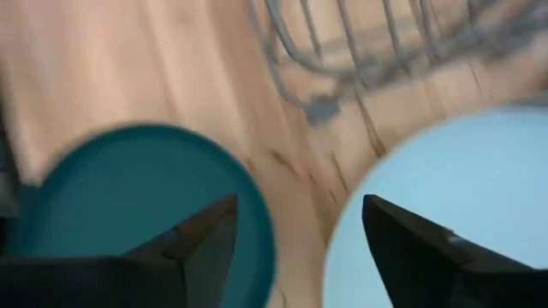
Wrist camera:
Does the TCP fall short of the light blue plate seen at x=445, y=179 after 0.2 m along its heading? Reply YES or NO.
=> NO
Give the lateral move that would center the gripper on the dark teal plate seen at x=128, y=188.
=> 0.136 m left
Lateral offset, tool tip to the light blue plate seen at x=445, y=179?
=> 0.136 m right
